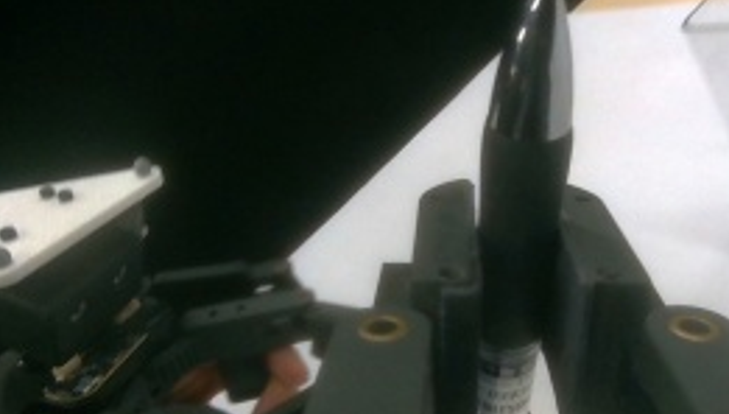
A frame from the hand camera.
* **range to the spot at pixel (490, 303):** 0.090 m
* **distant one of the spot at pixel (492, 166), the spot at pixel (166, 90):** The spot at pixel (166, 90)
* **sensor-to-spot at pixel (540, 1) distance:** 0.072 m
* **line length the spot at pixel (166, 90) to the spot at pixel (490, 303):** 1.107 m
* **the spot at pixel (9, 20) to the spot at pixel (152, 32) dist:** 0.202 m
* **the spot at pixel (146, 43) / the spot at pixel (492, 166) distance:** 1.112 m
